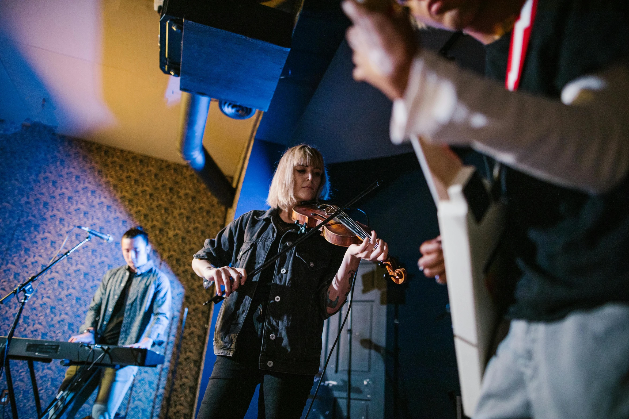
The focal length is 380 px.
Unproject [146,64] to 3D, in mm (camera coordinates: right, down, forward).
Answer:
(-1622, -1399, 3666)

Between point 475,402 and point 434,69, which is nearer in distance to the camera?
point 434,69

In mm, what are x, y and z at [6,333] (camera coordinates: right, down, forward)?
(-3594, 1445, 4426)

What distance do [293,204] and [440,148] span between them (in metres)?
1.39

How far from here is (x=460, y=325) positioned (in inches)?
24.9

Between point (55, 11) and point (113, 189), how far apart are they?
109 inches

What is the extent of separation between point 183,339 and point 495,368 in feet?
16.9

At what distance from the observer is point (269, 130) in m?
4.02

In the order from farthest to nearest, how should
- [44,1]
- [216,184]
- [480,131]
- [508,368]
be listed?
[216,184]
[44,1]
[508,368]
[480,131]

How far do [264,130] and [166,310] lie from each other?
202 centimetres

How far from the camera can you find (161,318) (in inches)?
130

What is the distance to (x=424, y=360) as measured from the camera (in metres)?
3.84

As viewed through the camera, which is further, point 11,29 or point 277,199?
point 11,29

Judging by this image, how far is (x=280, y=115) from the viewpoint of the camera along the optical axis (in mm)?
3768

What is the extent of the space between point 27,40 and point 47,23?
16.7 inches

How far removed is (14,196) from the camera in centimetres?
488

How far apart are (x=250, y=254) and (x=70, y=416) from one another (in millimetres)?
2159

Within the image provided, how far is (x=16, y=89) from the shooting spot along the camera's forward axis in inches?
169

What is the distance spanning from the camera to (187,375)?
4965mm

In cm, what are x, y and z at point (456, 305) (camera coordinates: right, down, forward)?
(23, 16, 62)

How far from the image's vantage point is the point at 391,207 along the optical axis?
4.64 m

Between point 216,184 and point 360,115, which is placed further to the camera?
point 216,184

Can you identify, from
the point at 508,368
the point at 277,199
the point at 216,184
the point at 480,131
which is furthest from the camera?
the point at 216,184
